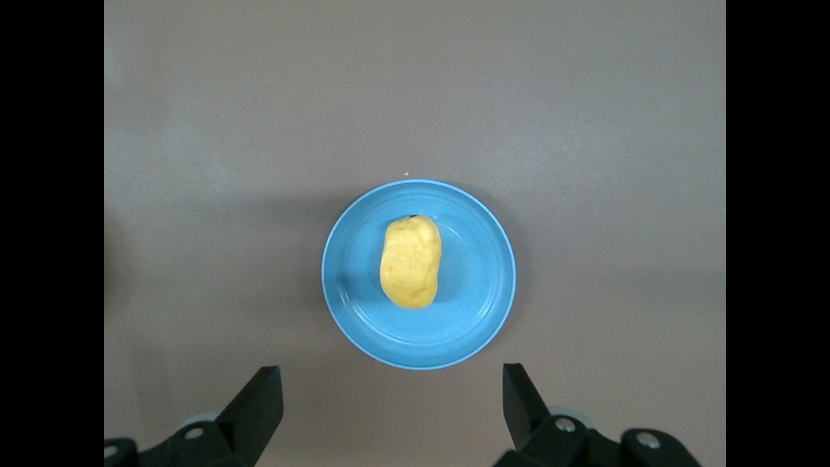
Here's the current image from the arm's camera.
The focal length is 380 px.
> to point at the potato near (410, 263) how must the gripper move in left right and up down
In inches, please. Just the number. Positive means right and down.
(0.3, -0.5)
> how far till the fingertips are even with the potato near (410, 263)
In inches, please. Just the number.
7.3
